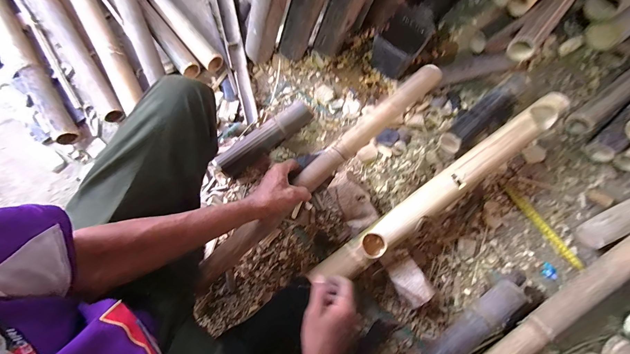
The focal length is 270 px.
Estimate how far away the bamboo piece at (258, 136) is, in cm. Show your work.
Edge pixels: (221, 171), (308, 105)
Physical size ≈ 26.9 cm
Size in the image = √((308 − 221)² + (171 − 105)²) = 109 px
Distance = focal length × physical size ÷ size in the image = 270 × 26.9 ÷ 109 = 66.6 cm
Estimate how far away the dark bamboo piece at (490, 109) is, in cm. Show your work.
Edge pixels: (441, 151), (529, 78)
Physical size ≈ 28.6 cm
Size in the image = √((529 − 441)² + (151 − 78)²) = 114 px
Distance = focal length × physical size ÷ size in the image = 270 × 28.6 ÷ 114 = 67.7 cm
